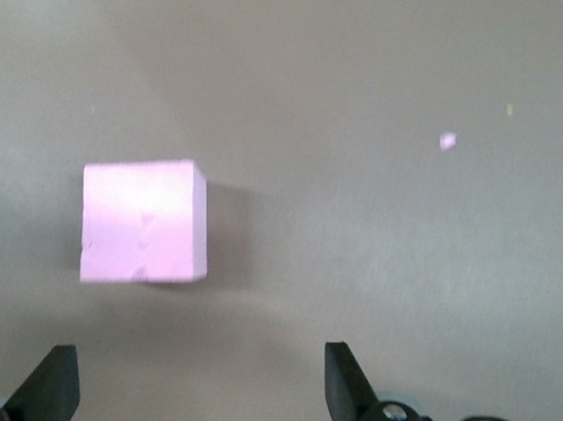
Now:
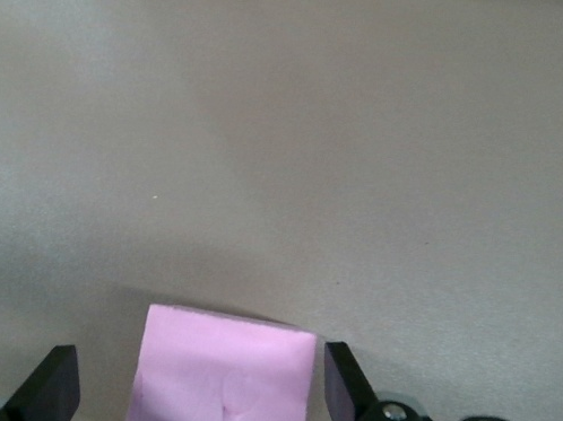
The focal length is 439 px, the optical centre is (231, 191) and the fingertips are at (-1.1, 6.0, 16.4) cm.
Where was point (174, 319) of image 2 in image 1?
[101, 173]
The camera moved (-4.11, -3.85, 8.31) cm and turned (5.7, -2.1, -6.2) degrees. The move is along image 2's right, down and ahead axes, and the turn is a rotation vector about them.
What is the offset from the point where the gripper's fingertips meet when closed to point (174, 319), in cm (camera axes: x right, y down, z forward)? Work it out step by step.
Match in image 1: (101, 173)
Lens distortion: small
Corrected for the turn = (101, 173) rotated by (-5.7, 2.1, 6.2) degrees = (119, 204)
Parallax in y = 204 - 319 = -115 px
Pixels from centre = 204 - 191 = 13 px
Depth = (focal length * move down - pixels from centre * move ahead) / parallax = (439 * (-3.85) - 13 * 8.31) / (-115) = (-1690.15 - 108.03) / (-115) = -1798.18 / (-115) = 15.6 cm
Right of the camera = (x - centre x) * depth / focal length = (174 - 231) * 15.6 / 439 = -2.0 cm
Down from the camera = (y - centre y) * depth / focal length = (319 - 191) * 15.6 / 439 = 4.5 cm
Offset = (right, down, depth) - fingertips = (-2.0, 4.5, 15.6) - (-1.1, 6.0, 16.4) = (-0.9, -1.5, -0.8) cm
If I closed now, would that point be between the fingertips? maybe
